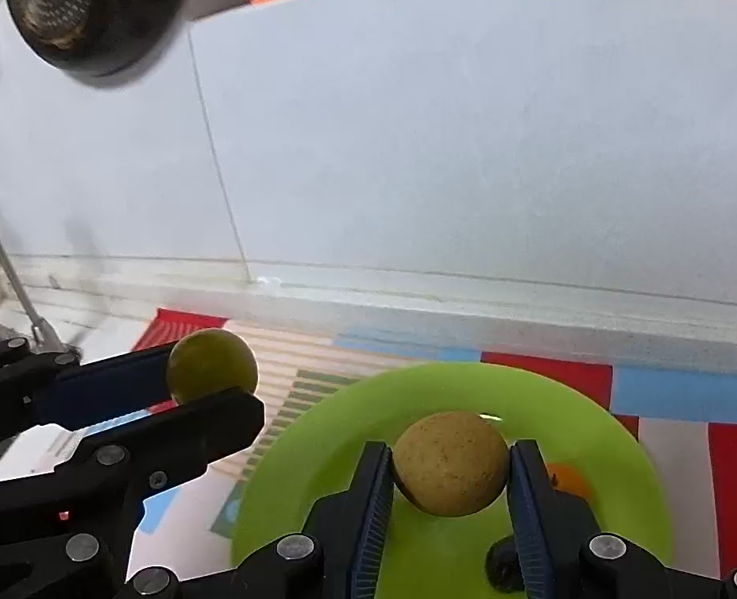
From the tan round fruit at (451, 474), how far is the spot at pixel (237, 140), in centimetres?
Looks like 28.1 cm.

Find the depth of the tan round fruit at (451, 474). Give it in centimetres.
Maybe 10.0 cm.

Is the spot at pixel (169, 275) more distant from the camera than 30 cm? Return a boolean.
true

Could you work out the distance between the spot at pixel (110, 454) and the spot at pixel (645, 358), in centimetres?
Roughly 29.3 cm in a straight line.

